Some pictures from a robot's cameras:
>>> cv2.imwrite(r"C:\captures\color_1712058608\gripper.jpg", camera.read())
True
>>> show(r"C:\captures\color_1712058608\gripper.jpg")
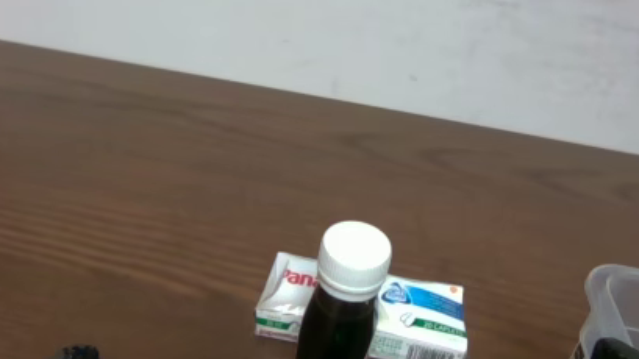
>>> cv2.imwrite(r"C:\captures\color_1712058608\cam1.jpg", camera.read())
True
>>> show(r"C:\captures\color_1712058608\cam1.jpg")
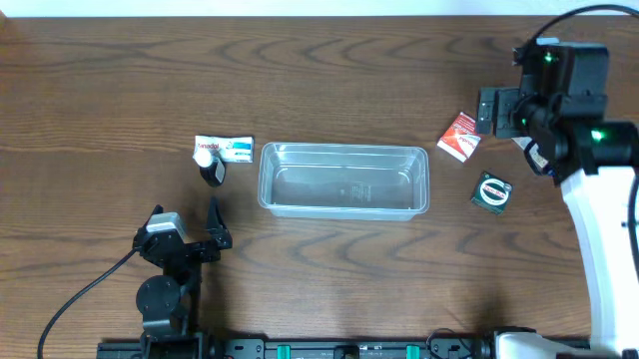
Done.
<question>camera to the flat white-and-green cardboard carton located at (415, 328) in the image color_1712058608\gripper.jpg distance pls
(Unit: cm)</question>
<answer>28.0 cm</answer>
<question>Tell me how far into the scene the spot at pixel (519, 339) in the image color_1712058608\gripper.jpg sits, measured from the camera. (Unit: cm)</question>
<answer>32.4 cm</answer>
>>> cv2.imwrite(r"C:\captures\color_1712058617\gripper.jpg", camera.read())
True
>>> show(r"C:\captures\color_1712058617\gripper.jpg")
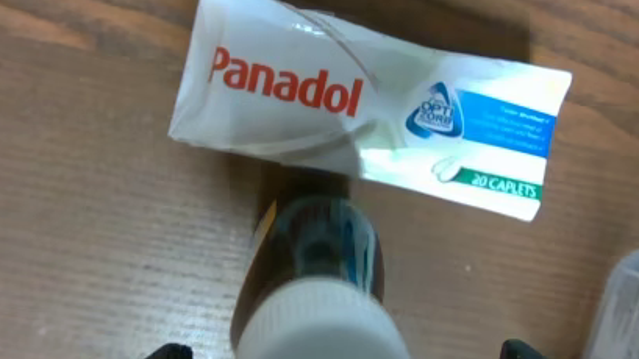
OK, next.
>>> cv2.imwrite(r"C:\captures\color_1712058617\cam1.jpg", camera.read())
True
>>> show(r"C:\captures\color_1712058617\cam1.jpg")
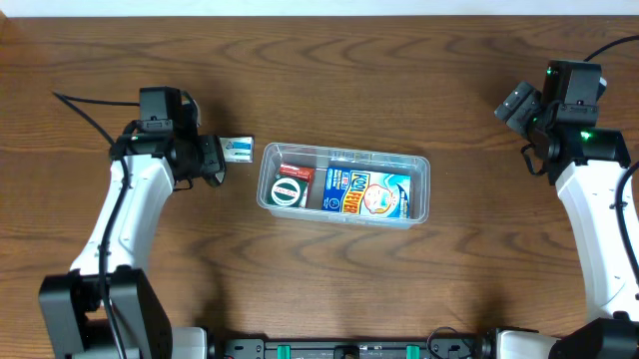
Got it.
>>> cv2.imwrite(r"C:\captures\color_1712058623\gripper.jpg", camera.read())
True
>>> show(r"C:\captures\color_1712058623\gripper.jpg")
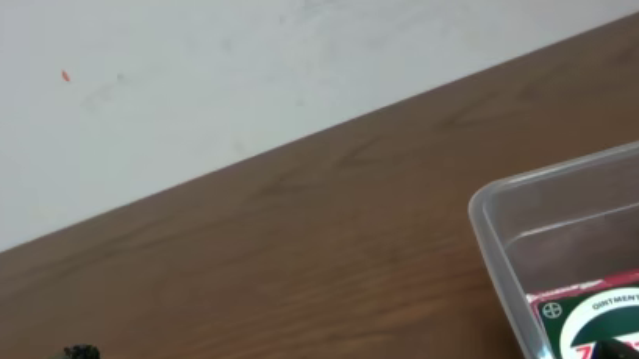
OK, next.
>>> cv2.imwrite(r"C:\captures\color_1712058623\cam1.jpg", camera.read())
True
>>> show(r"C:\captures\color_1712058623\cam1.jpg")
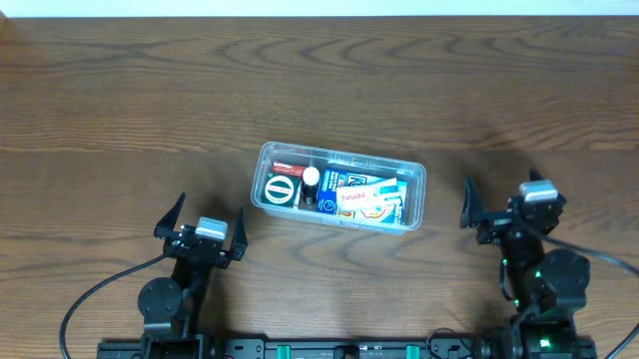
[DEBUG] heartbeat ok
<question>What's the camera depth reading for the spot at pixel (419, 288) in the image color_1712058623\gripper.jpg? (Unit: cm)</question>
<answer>34.8 cm</answer>
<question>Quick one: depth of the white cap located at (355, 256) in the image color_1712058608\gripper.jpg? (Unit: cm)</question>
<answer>20.5 cm</answer>
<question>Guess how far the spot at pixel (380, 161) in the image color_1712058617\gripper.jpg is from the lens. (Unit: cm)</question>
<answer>15.7 cm</answer>
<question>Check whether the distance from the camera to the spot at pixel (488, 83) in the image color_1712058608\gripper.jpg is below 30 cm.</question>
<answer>no</answer>
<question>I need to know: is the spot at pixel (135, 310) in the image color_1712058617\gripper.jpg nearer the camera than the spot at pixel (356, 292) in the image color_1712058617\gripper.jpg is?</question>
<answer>no</answer>
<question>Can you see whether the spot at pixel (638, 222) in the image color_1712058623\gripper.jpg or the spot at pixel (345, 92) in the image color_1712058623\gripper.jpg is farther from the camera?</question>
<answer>the spot at pixel (345, 92) in the image color_1712058623\gripper.jpg</answer>
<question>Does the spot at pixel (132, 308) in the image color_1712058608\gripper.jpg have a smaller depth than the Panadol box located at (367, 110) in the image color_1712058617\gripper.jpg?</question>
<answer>no</answer>
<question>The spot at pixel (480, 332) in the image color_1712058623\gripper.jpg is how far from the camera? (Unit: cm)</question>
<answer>29.9 cm</answer>
